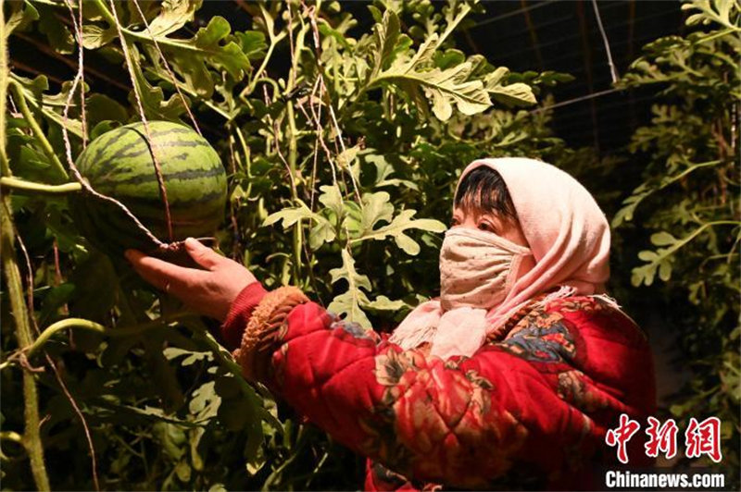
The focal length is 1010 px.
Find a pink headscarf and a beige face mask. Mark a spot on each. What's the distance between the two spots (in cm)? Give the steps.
Pink headscarf: pixel (550, 244), depth ≈ 142.0 cm
Beige face mask: pixel (477, 268), depth ≈ 144.7 cm
Gap across the image ≈ 10.6 cm
Depth gap = 144.7 - 142.0 = 2.7 cm
Total distance = √(gap across the image² + depth gap²) = √(10.6² + 2.7²) = 10.9 cm
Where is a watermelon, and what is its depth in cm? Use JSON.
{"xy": [141, 188], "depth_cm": 127.9}
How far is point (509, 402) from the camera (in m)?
1.208
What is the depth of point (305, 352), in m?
1.211
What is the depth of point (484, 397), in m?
1.206
